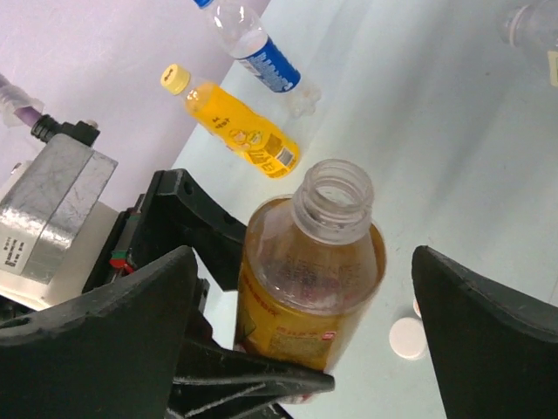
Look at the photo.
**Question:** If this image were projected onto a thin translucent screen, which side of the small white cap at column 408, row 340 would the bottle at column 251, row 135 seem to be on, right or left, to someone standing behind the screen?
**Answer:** right

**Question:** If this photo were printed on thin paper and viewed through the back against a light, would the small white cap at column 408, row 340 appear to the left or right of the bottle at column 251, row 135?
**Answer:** left

